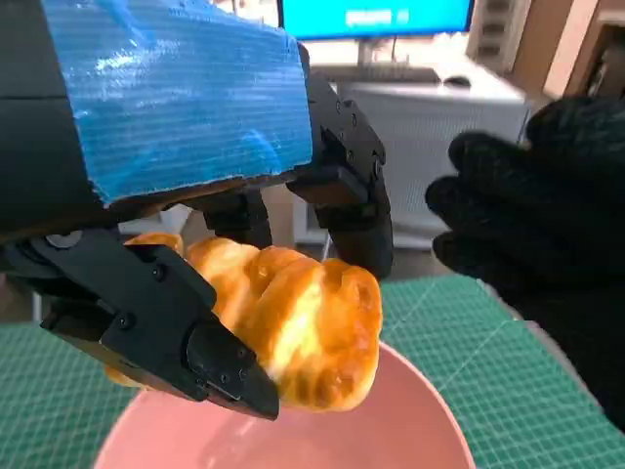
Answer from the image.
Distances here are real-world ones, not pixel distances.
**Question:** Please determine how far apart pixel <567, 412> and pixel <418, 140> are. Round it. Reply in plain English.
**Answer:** 70 centimeters or so.

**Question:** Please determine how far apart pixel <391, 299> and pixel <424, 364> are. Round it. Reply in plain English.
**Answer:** 10 centimeters or so.

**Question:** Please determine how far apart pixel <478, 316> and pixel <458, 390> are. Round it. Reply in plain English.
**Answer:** 11 centimeters or so.

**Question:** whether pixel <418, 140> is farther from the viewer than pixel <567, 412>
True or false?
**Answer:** true

